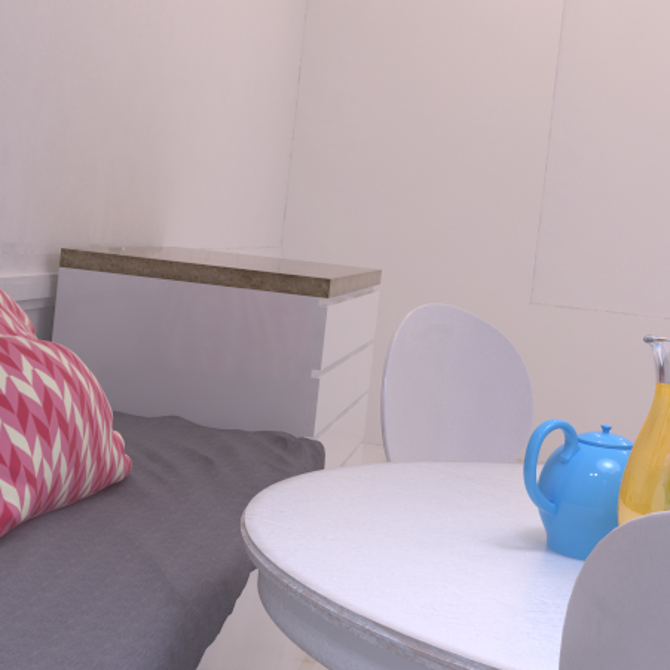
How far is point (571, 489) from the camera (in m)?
1.432
